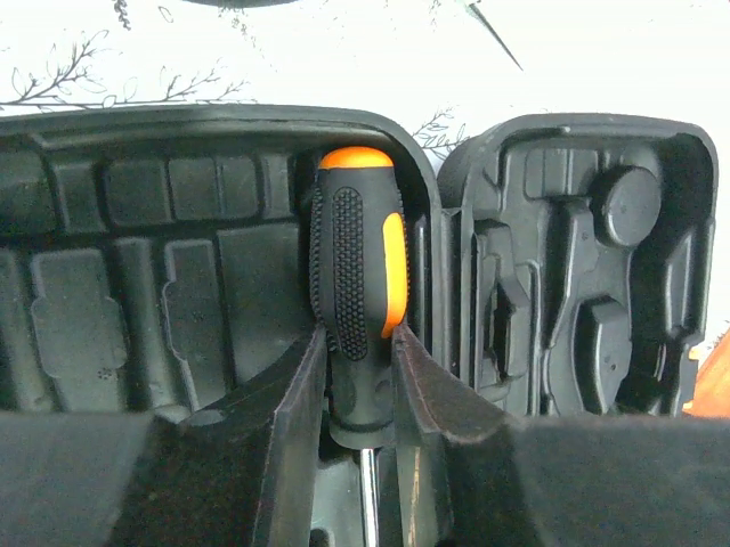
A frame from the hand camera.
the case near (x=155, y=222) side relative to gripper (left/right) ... Left
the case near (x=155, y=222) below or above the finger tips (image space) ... Above
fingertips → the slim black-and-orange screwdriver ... 3.1cm
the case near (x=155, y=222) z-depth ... 11.5cm
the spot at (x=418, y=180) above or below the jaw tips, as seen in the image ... Above
